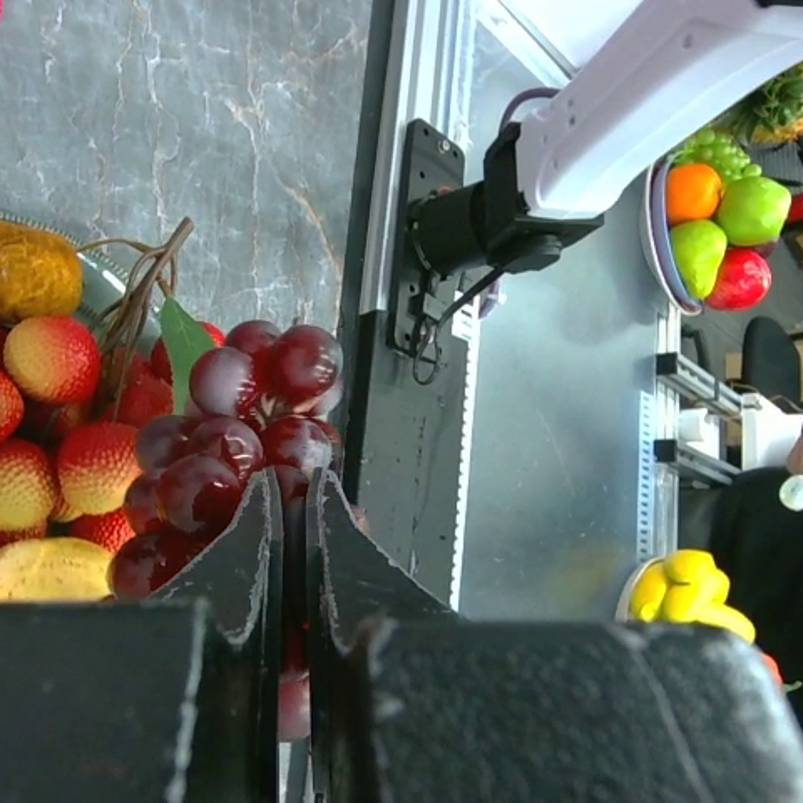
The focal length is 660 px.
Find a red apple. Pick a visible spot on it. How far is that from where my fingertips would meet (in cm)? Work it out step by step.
Where the fingertips would meet: pixel (298, 486), depth ≈ 14.9 cm
Red apple: pixel (743, 280), depth ≈ 78.7 cm
Forward = object depth − fingertip depth = 78.7 − 14.9 = 63.8 cm
Right of the fingertips ≈ 53.3 cm
Down from the fingertips ≈ -16.9 cm
Straight-line distance = √(forward² + right² + down²) = √(63.8² + 53.3² + (-16.9)²) = 84.8 cm
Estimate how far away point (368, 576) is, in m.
0.089
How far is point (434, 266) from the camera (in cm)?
51.9
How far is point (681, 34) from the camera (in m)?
0.266
